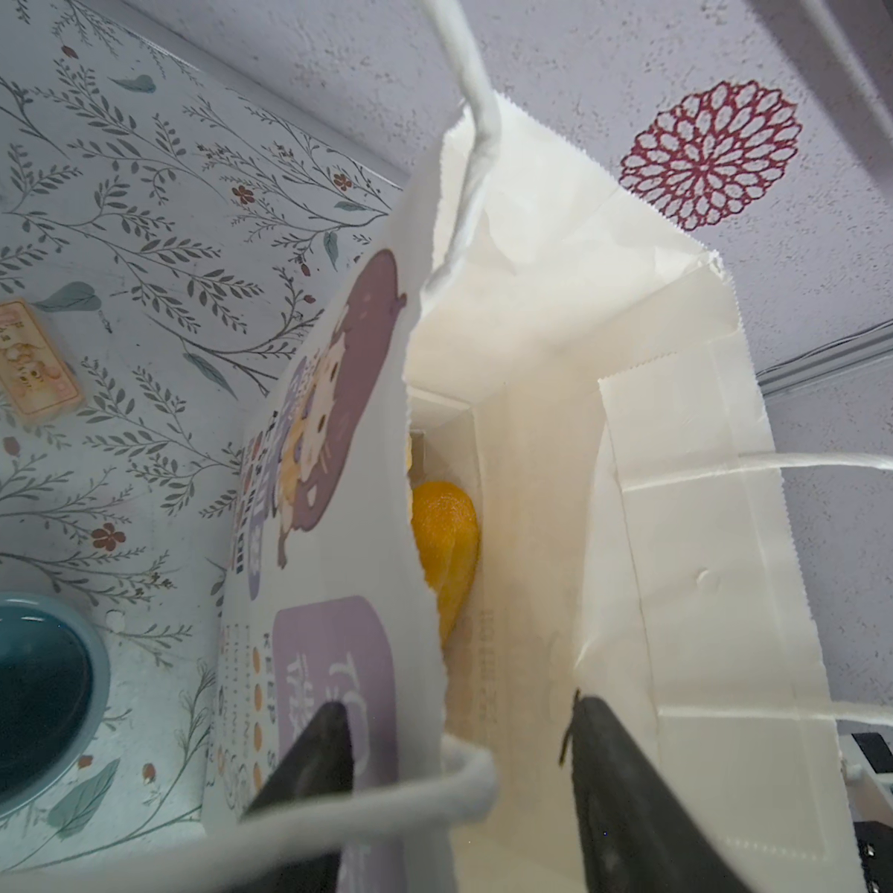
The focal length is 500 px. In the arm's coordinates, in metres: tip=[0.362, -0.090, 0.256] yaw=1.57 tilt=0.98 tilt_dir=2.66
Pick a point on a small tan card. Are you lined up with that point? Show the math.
Small tan card: pixel (1, 327)
Going straight down, the gripper lands at: (464, 730)
Offset right in the picture ≈ -0.130 m
Offset up in the picture ≈ 0.161 m
Picture right, in the arm's axes = (cos(yaw), sin(yaw)) = (cos(1.57), sin(1.57)) = (0.001, 1.000)
Picture up, in the arm's axes = (-sin(yaw), cos(yaw)) = (-1.000, 0.001)
Move = offset right × picture right + offset up × picture up = -0.130 × (0.001, 1.000) + 0.161 × (-1.000, 0.001) = (-0.161, -0.130) m
Goal = tip + move = (0.362, -0.090) + (-0.161, -0.130) = (0.201, -0.220) m
Distance to move = √((-0.161)² + (-0.130)²) = 0.207 m
Lined up (within 0.02 m)? 0.207 ≥ 0.02, so no
